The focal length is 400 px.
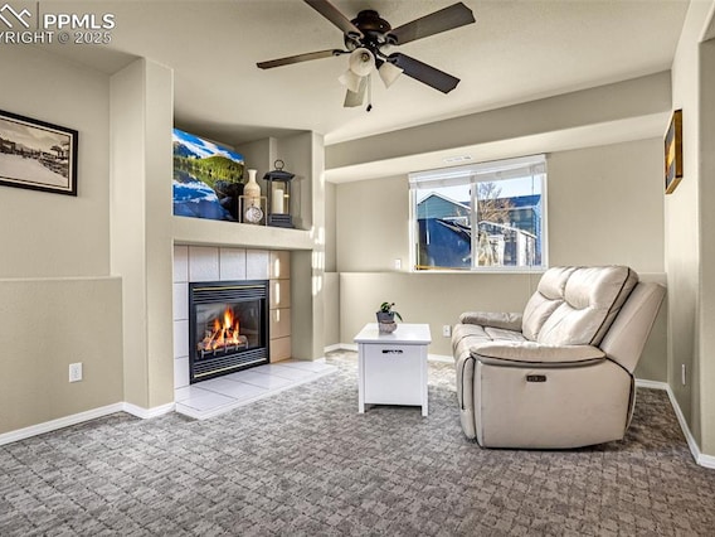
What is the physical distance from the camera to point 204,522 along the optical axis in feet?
5.35

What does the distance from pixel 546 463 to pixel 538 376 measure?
44cm

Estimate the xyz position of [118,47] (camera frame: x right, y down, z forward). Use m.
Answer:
(-1.54, -1.43, 2.61)

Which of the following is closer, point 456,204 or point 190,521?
point 190,521

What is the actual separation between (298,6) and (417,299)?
318cm

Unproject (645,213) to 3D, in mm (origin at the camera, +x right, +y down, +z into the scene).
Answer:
(2577, -490, 3592)

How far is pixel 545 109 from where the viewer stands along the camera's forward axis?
347cm

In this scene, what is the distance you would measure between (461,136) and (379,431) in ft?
9.10

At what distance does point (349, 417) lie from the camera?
2764 mm

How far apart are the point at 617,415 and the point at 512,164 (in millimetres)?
2762

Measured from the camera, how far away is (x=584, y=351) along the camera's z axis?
2210 millimetres

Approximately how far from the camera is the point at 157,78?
9.30 ft

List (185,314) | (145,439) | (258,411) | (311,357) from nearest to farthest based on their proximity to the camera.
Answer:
(145,439), (258,411), (185,314), (311,357)

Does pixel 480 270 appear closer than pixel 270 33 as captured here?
No

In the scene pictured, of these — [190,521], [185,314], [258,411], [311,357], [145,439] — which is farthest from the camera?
[311,357]

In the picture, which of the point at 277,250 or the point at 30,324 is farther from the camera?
the point at 277,250

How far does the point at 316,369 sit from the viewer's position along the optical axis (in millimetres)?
3995

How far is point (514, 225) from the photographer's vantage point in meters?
4.27

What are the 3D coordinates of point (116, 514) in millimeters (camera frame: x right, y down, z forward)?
(-1006, 1028, 1690)

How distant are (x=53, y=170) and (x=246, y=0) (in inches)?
66.6

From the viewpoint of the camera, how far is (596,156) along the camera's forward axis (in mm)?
3796

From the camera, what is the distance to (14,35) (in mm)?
2463

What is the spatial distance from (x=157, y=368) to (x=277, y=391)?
954mm
